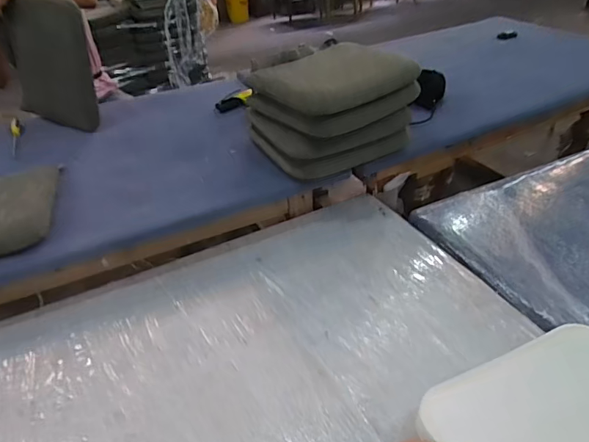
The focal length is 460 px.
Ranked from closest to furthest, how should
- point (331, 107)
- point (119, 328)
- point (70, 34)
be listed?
1. point (119, 328)
2. point (331, 107)
3. point (70, 34)

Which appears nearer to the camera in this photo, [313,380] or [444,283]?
[313,380]

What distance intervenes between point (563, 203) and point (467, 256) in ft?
1.446

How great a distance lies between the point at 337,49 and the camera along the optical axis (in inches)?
62.20

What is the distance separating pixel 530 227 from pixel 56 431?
132.4cm

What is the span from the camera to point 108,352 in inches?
41.51

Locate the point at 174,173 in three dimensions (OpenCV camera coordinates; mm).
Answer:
(-388, -151, 1494)

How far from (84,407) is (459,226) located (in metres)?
1.090

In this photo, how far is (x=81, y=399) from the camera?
95.6 centimetres

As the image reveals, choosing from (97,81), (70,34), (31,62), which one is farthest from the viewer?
(97,81)

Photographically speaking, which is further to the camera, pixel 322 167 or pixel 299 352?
pixel 322 167

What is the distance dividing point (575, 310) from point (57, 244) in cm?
131.4

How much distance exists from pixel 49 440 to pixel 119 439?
13.9 centimetres

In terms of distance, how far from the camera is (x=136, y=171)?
1.515 metres

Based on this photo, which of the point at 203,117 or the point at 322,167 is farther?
the point at 203,117

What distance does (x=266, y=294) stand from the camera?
1198 millimetres

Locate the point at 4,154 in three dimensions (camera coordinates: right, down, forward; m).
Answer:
(-0.984, -0.224, 1.584)

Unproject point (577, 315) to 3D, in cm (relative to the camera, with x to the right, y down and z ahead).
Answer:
(67.6, 22.5, 106.8)

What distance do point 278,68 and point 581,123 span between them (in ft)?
4.784

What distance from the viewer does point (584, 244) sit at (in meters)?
1.278

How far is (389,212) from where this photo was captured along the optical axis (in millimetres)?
1434

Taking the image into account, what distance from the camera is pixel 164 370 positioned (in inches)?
40.29

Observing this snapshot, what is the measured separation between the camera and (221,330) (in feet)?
3.624
